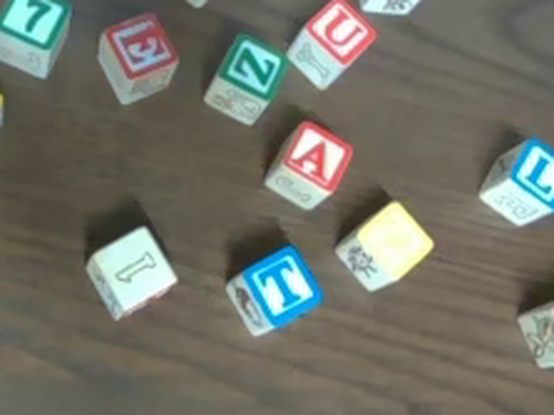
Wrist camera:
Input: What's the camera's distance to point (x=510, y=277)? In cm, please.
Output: About 46.2 centimeters.
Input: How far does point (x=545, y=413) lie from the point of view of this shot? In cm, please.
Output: About 44.4 centimeters.
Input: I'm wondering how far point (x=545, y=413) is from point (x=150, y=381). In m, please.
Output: About 0.209 meters.
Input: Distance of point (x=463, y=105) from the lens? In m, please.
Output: About 0.487 meters.
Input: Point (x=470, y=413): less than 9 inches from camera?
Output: No.
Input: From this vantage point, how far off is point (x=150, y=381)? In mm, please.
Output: About 380 millimeters.
